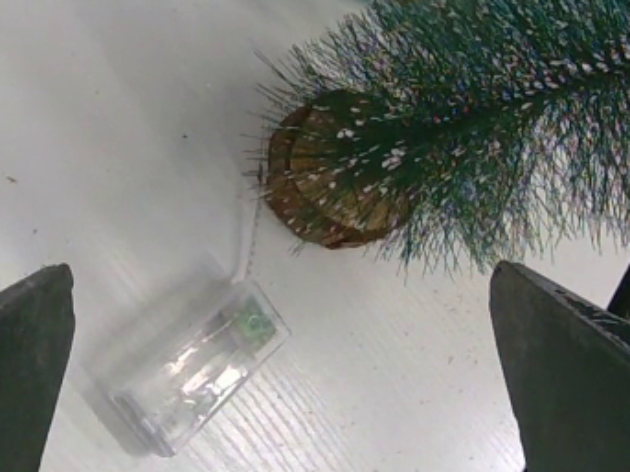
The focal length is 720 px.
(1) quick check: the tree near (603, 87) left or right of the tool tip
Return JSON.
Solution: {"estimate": "right"}
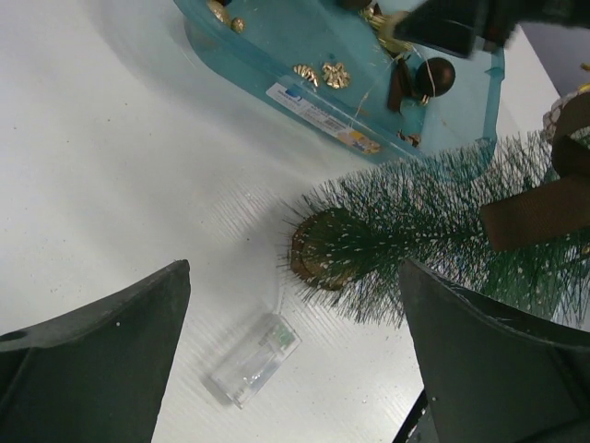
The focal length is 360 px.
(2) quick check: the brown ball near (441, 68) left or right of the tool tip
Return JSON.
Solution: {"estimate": "right"}
